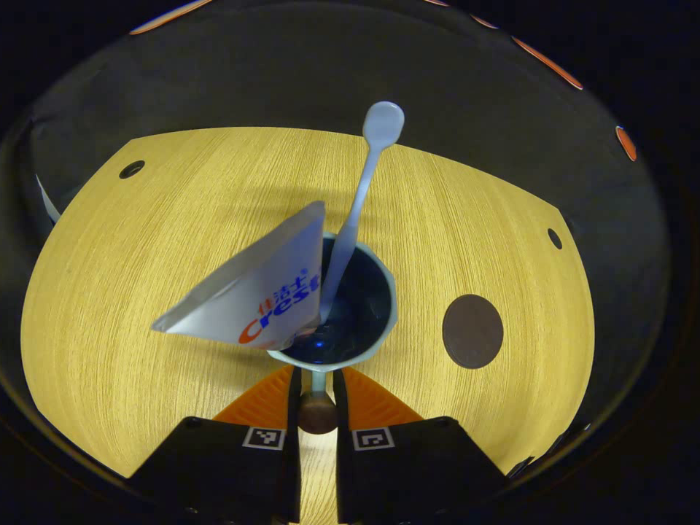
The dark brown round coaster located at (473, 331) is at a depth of 0.217 m.
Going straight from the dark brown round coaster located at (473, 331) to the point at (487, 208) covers 0.225 m.
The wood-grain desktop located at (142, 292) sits 0.157 m from the camera.
